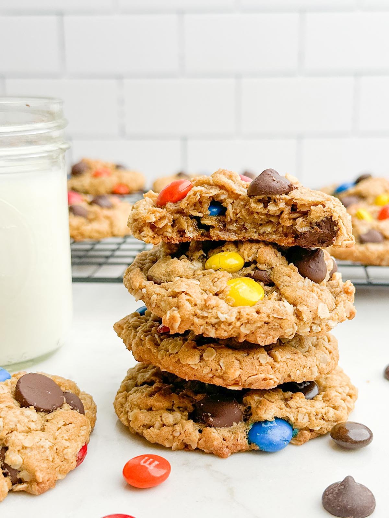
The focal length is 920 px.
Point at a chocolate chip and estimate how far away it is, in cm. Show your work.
Location: (38, 392)
Edges: (16, 384), (63, 401)
Apparent size = sqrt((63 - 16)^2 + (401 - 384)^2) = 50 px
True size ≈ 1.5 cm
Depth = focal length * true size / apparent size = 920 * 1.5 / 50 = 27.6 cm
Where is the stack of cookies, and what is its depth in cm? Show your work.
Location: (236, 314)
Edges: (222, 455), (249, 177)
Apparent size = sqrt((249 - 222)^2 + (455 - 177)^2) = 279 px
True size ≈ 8.5 cm
Depth = focal length * true size / apparent size = 920 * 8.5 / 279 = 28.0 cm
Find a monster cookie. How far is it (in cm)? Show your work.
Location: (229, 411)
Edges: (115, 411), (348, 413)
Apparent size = sqrt((348 - 115)^2 + (413 - 411)^2) = 233 px
True size ≈ 7.1 cm
Depth = focal length * true size / apparent size = 920 * 7.1 / 233 = 28.0 cm
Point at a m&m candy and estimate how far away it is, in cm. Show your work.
Location: (146, 471)
Edges: (123, 474), (170, 467)
Apparent size = sqrt((170 - 123)^2 + (474 - 467)^2) = 48 px
True size ≈ 1.4 cm
Depth = focal length * true size / apparent size = 920 * 1.4 / 48 = 26.8 cm
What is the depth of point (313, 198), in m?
0.272
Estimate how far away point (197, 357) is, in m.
0.273
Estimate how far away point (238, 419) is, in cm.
28.0
